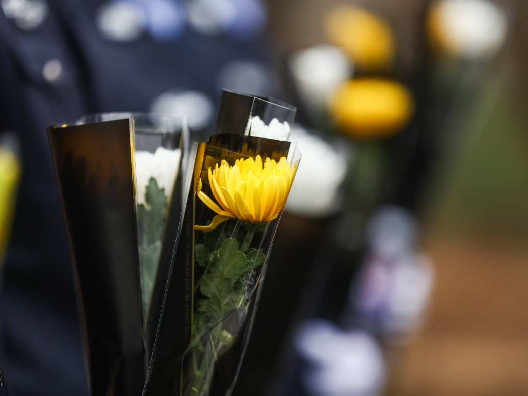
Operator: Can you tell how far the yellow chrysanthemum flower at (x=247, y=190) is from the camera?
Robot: 0.436 metres
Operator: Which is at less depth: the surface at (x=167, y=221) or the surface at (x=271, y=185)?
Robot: the surface at (x=271, y=185)
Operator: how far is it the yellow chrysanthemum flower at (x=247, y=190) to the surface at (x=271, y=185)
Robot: 0.018 metres
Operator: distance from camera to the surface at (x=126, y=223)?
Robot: 0.480 metres
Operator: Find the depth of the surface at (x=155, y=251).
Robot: 0.551 metres
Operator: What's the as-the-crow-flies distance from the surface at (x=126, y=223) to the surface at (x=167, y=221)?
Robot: 0.067 metres
